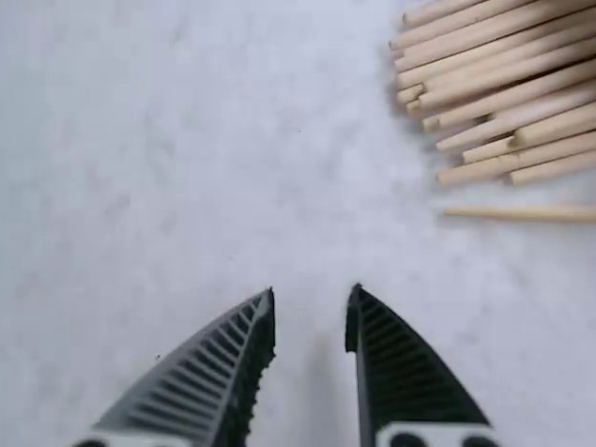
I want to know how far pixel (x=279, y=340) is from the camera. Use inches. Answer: 5.7 in
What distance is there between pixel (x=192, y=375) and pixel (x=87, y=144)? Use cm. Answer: 12.5 cm
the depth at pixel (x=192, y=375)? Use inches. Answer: 3.7 in
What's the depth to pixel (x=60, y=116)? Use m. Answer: 0.184 m
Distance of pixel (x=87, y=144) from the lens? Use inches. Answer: 7.0 in
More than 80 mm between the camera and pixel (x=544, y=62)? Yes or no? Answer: yes
